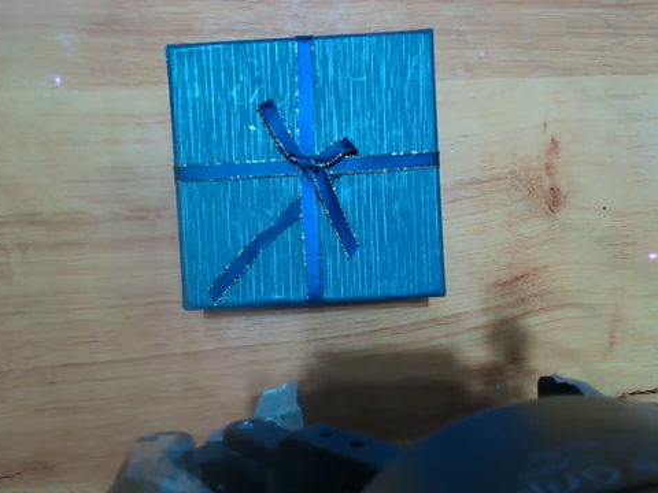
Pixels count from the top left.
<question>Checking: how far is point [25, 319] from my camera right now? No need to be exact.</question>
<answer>17 inches</answer>
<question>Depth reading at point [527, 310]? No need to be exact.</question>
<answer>17 inches</answer>
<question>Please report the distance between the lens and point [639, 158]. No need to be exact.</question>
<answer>17 inches</answer>
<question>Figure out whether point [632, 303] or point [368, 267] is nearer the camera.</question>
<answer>point [368, 267]</answer>
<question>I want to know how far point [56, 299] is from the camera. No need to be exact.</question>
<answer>17 inches</answer>
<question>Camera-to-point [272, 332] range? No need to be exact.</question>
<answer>17 inches</answer>
